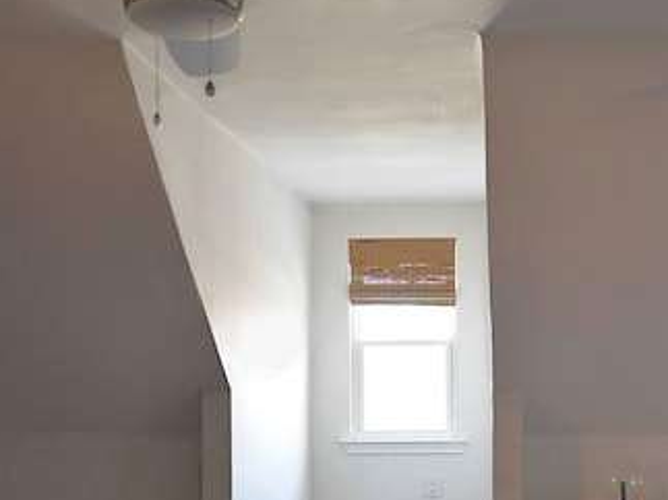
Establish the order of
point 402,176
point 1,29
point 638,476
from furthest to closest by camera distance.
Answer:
point 402,176 > point 638,476 > point 1,29

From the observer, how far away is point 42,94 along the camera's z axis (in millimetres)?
3634

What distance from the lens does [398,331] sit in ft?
21.3

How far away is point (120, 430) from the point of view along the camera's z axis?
4.84m

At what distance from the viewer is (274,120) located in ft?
14.6

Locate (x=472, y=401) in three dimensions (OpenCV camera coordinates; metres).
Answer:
(0.85, 0.93, 6.36)

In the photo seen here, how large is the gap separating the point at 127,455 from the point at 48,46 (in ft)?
6.89

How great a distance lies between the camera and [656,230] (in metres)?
3.92

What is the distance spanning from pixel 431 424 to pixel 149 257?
2861 millimetres

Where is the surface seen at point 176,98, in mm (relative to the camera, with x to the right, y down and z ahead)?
(-584, -566, 4054)

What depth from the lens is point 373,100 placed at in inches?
161

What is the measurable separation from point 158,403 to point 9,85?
1.66 meters

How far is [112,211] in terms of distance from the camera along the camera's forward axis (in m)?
3.98

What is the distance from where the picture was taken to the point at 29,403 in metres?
4.75

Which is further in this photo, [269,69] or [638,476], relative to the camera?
[638,476]

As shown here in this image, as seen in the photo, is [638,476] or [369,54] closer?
[369,54]

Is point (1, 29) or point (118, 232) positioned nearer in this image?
point (1, 29)

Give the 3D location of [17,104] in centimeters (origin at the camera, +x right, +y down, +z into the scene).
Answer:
(-106, -49, 368)

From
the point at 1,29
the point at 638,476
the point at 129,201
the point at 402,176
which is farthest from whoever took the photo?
the point at 402,176

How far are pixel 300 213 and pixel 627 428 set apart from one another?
2447 mm

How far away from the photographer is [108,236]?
4070mm

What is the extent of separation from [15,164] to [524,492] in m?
2.58

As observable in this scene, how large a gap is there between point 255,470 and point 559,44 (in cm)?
262
